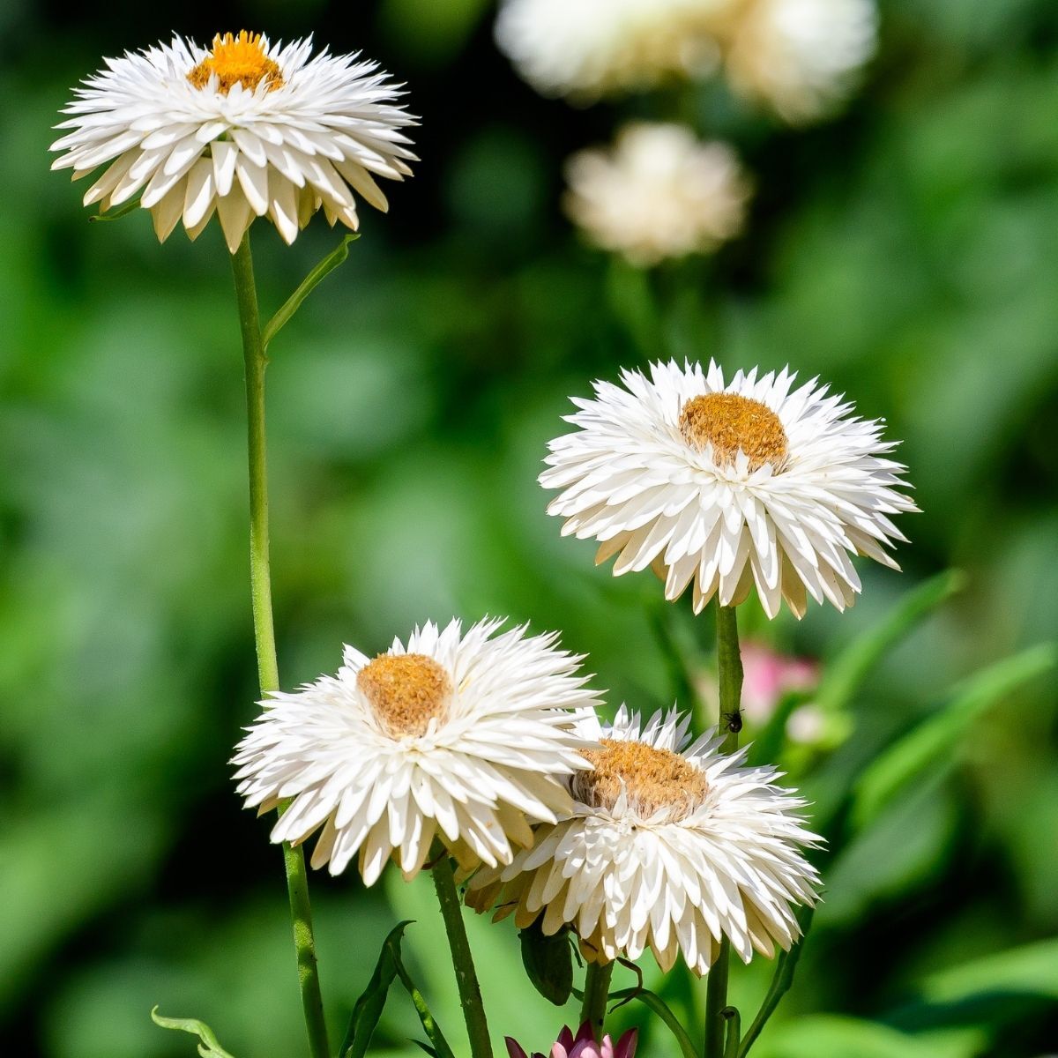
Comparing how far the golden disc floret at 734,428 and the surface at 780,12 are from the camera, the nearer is the golden disc floret at 734,428.
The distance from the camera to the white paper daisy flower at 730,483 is 28.0 cm.
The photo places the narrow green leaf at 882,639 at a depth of 40.7 cm.
